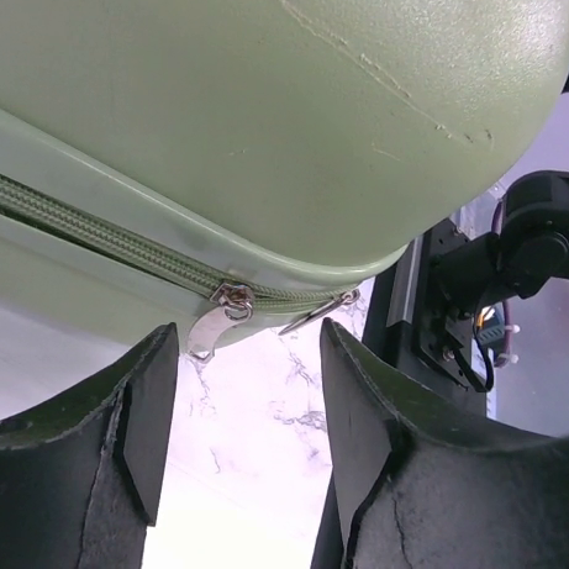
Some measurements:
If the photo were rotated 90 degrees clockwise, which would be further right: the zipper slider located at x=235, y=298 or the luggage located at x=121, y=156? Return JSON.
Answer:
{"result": "the luggage"}
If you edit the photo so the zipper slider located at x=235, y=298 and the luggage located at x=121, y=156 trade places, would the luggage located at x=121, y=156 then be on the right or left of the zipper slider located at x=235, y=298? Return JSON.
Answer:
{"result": "right"}
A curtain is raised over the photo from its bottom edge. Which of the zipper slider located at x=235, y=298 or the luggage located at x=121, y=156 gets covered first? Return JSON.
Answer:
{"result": "the zipper slider"}
